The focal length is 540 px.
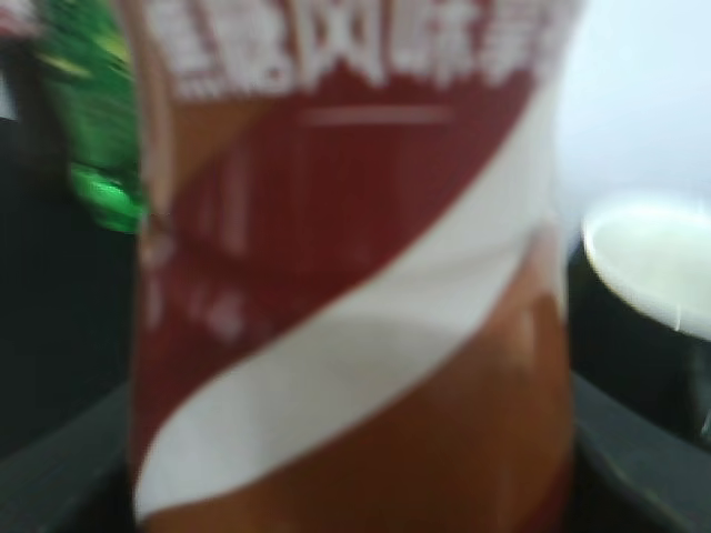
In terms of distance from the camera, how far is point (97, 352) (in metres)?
0.291

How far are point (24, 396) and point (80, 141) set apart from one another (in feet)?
0.600

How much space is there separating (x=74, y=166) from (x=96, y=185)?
0.027 metres

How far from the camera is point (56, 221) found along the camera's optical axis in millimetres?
381

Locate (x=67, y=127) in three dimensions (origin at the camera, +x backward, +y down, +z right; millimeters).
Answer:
(-372, -81, -197)

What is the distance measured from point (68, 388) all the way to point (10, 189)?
0.213 metres

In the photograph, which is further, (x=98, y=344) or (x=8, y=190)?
(x=8, y=190)

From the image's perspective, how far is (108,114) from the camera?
0.359 metres

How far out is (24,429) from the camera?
25.7 cm

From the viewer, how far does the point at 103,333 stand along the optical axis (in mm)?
302

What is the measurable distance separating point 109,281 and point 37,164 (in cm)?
13.2

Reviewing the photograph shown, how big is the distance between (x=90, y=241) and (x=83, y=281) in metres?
0.039

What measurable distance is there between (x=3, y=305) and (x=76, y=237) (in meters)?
0.065

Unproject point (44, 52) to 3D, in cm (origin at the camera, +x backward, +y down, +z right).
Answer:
(-34.1, -12.0, -19.4)

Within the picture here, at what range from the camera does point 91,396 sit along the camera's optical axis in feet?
0.886

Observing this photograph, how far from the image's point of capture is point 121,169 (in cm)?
38.3

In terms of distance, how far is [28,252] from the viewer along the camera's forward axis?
356 millimetres

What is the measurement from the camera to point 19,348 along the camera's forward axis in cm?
29.5

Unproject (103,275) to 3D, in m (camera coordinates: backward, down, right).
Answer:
(-0.337, 0.018, -0.156)
